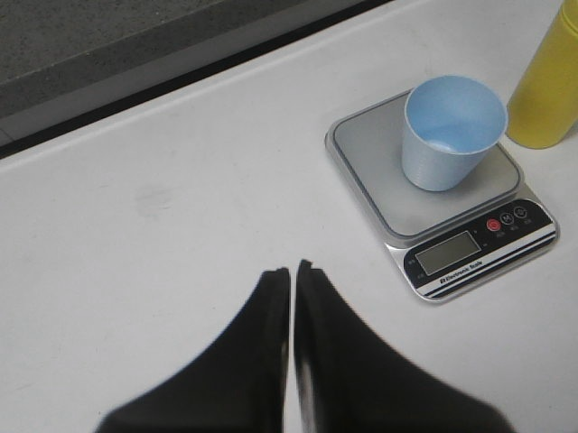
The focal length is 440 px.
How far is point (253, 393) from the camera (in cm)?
6.2
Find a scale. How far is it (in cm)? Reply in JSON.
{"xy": [450, 239], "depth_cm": 40.2}
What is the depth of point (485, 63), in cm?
51.3
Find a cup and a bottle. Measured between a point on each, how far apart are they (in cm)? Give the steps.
Cup: pixel (456, 117), depth: about 38.7 cm
Bottle: pixel (543, 105), depth: about 40.5 cm
Offset across the image: about 8.6 cm
Depth offset = 40.5 - 38.7 = 1.8 cm
Straight-line distance = sqrt(offset across the image^2 + depth offset^2) = sqrt(8.6^2 + 1.8^2) = 8.8 cm
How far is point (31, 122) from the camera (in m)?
0.49
